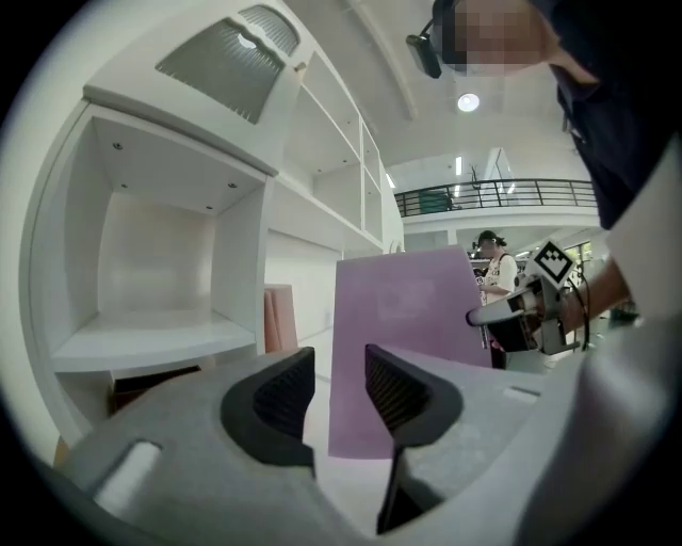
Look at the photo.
> What is the distance between the camera and the board located at <401, 342>? Use a full sentence.
The board located at <401, 342> has a depth from the camera of 0.222 metres.
> Quick one: depth of point <449, 188>? Use a full sentence.
The estimated depth of point <449, 188> from the camera is 3.850 metres.
> In this photo, does point <297, 158> lie less than 0.22 metres from the point the shot was taken from?
no
> What's the depth to point <356, 386>? Use a full sentence.
The depth at point <356, 386> is 0.217 metres.
